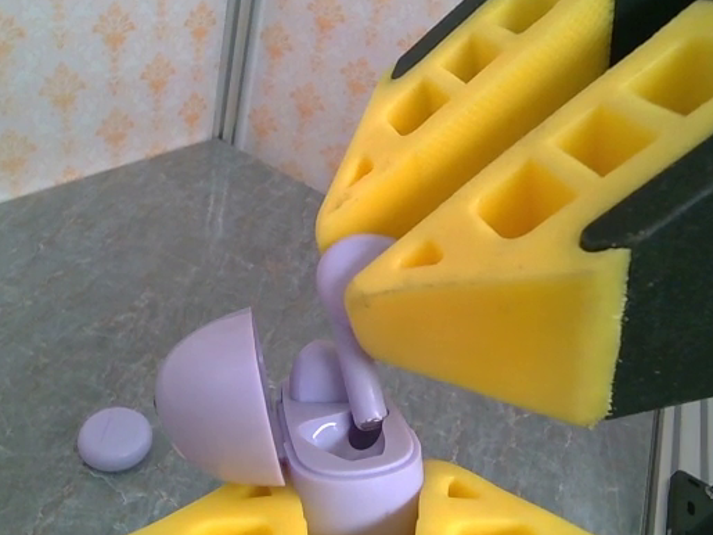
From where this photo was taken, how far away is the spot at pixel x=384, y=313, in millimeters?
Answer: 78 millimeters
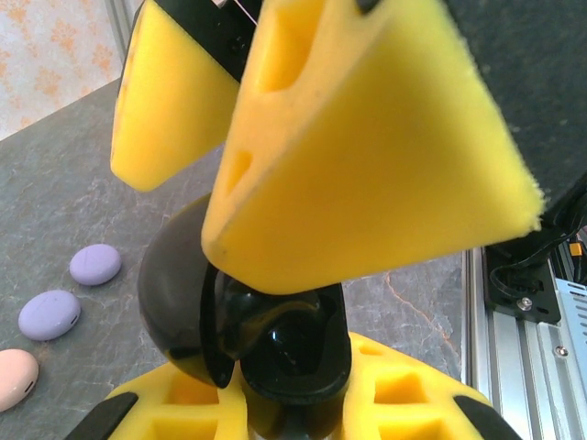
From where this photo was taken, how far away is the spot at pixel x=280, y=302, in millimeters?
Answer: 57 millimeters
